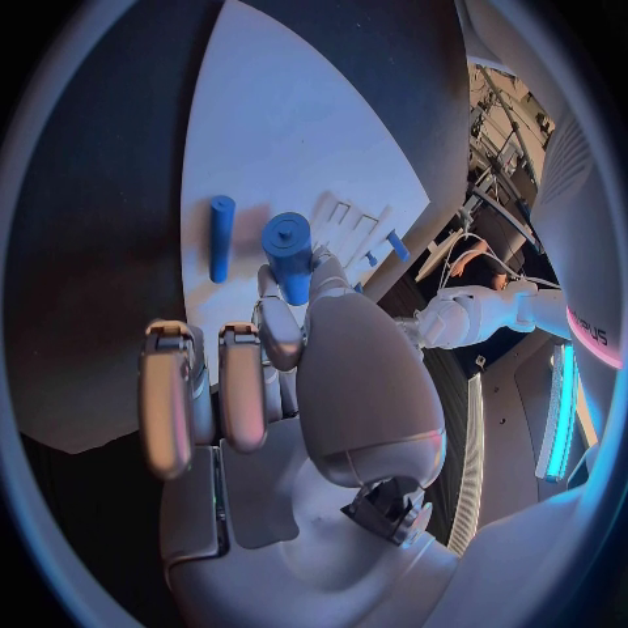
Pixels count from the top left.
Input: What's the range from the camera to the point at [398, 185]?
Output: about 18.1 centimetres
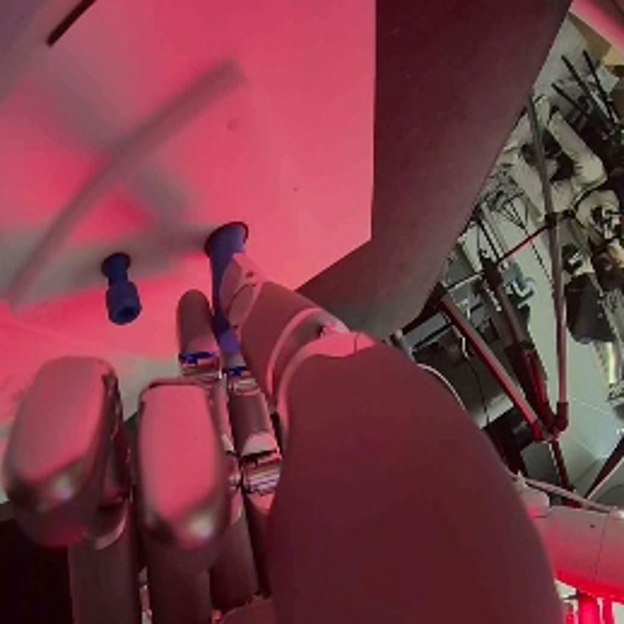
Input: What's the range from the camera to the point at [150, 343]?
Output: about 18.2 centimetres
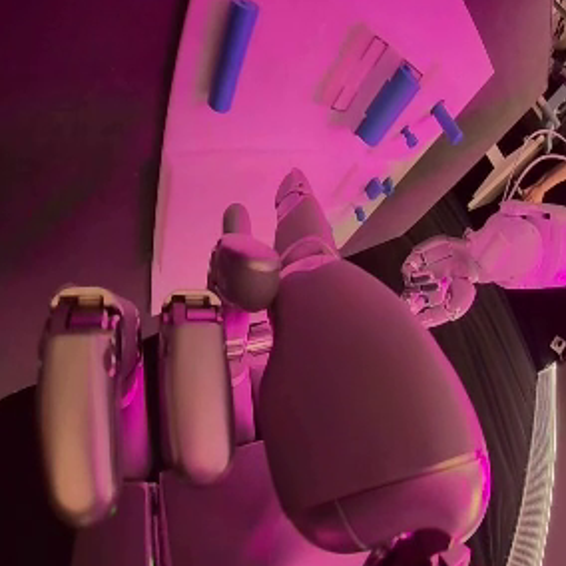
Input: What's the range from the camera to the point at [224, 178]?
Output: about 20.4 centimetres
